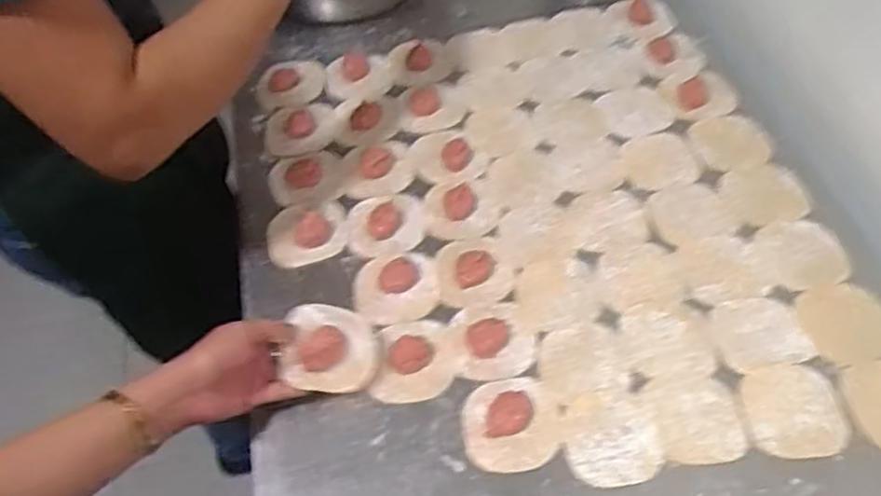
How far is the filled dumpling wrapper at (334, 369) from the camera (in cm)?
61.6
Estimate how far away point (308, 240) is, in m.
0.741
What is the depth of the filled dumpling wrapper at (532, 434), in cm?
60.5
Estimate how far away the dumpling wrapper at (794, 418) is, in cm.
60.3
